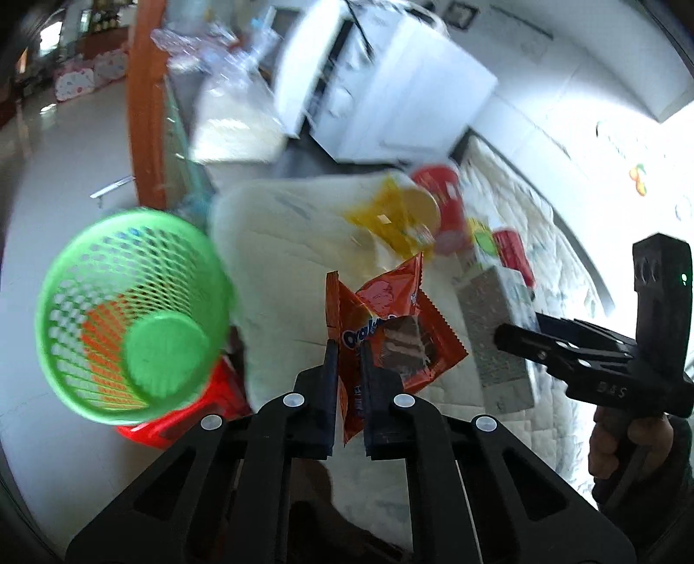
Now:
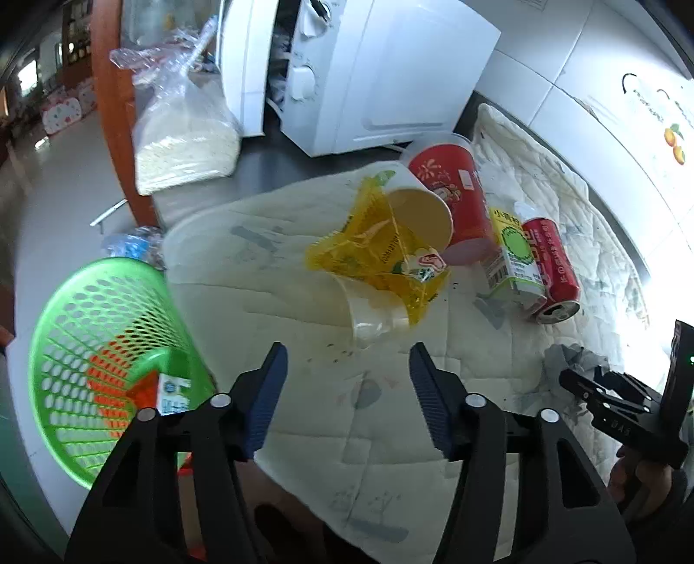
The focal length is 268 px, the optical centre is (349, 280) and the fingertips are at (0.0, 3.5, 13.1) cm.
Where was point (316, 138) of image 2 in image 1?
[342, 147]
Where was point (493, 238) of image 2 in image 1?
[468, 234]
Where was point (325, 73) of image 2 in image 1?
[360, 98]
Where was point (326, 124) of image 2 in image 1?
[353, 137]
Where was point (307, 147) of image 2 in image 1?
[333, 153]
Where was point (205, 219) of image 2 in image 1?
[255, 187]
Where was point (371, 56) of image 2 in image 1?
[396, 90]
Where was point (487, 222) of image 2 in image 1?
[464, 223]
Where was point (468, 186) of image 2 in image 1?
[453, 197]
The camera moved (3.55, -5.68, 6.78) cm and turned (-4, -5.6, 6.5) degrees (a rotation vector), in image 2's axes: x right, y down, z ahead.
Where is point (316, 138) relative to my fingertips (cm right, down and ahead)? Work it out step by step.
Same point in image 1: (342, 147)
Lens distortion: large, but it mostly cancels out here
With the camera's turn undone = (342, 147) rotated by (4, 5.6, -6.5) degrees = (352, 123)
Shift in x = 352 - 316 = 36 px
Pixels from centre = 352 - 349 = 3 px
Depth = (focal length * move right - pixels from centre * move ahead) / shift = (268 * 3.55 - 3 * 6.78) / 36 = (951.4 - 20.34) / 36 = 931.06 / 36 = 25.9 cm
Right of the camera ~ -3.5 cm
Down from the camera ~ -15.3 cm
Offset = (right, down, depth) - fingertips = (-3.5, -15.3, 25.9) - (0.0, 3.5, 13.1) = (-3.5, -18.8, 12.8) cm
Between the fingers? no
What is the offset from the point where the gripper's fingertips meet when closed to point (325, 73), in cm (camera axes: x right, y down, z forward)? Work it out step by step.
Same point in image 1: (360, 98)
Lens distortion: too large to triangulate
Estimated depth ~ 19.4 cm
Right of the camera ~ -2.3 cm
Down from the camera ~ -19.3 cm
Offset = (right, down, depth) - fingertips = (-2.3, -19.3, 19.4) - (0.0, 3.5, 13.1) = (-2.3, -22.8, 6.3) cm
Between the fingers? no
